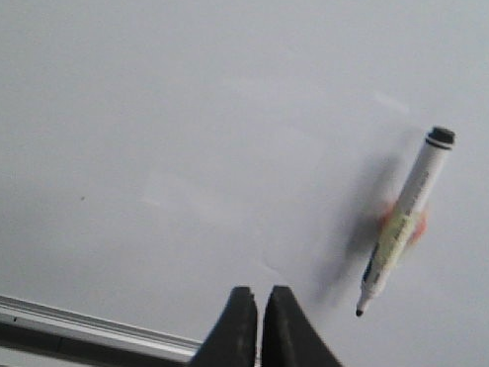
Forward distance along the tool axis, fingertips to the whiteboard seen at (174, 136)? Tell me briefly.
Roughly 15.6 centimetres.
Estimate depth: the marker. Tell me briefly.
Somewhere near 28.7 centimetres.
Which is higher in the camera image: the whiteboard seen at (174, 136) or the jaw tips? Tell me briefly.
In the camera image, the whiteboard seen at (174, 136) appears higher than the jaw tips.
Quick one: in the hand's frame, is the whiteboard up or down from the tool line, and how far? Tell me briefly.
Should be 0.4 centimetres up.
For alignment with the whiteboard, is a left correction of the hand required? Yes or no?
yes
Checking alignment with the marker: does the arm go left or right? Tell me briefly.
Easy: right.
